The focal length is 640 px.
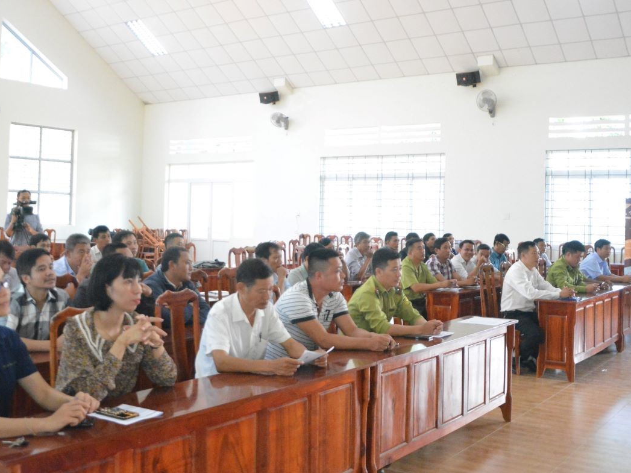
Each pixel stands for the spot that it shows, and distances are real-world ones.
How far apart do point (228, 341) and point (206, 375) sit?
0.19 m

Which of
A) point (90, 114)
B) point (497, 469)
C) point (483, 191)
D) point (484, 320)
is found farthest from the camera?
point (90, 114)

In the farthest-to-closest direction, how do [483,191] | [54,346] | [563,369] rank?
[483,191], [563,369], [54,346]

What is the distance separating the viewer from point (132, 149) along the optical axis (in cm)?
1396

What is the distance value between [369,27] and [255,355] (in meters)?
8.40

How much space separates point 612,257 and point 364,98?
195 inches

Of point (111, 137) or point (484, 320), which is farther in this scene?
point (111, 137)

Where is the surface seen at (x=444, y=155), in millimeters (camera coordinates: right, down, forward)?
(2211, -1395, 10905)

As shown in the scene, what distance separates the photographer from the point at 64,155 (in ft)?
40.7

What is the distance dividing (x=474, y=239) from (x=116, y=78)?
815 centimetres

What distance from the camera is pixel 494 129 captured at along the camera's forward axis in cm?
1045

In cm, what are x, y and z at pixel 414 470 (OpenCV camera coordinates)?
(50, 117, 318)

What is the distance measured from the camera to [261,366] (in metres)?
2.44

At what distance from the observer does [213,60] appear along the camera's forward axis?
1201cm

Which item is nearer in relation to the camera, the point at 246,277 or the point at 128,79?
the point at 246,277

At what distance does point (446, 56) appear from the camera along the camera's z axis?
33.9 feet

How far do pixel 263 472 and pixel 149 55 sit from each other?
1152 cm

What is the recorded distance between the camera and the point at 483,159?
1055 centimetres

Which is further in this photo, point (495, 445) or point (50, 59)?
point (50, 59)

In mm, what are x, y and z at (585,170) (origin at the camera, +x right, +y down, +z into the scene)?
(4231, -1029, 9967)

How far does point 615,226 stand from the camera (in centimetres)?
979

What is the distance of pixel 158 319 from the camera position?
2.33 m

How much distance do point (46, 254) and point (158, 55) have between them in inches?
402
